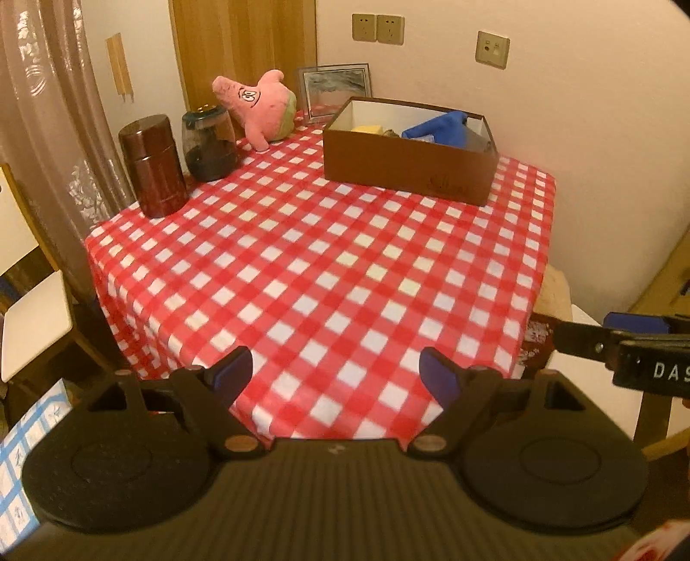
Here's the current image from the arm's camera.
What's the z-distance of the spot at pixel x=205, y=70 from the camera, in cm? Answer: 60.8 centimetres
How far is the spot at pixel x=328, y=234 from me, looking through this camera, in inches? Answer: 21.1 inches
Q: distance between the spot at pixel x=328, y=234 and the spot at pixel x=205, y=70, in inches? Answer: 20.5 inches
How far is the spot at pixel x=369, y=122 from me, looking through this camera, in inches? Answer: 29.9 inches
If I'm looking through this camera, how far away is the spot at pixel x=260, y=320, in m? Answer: 0.415 metres
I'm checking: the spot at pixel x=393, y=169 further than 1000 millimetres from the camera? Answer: no
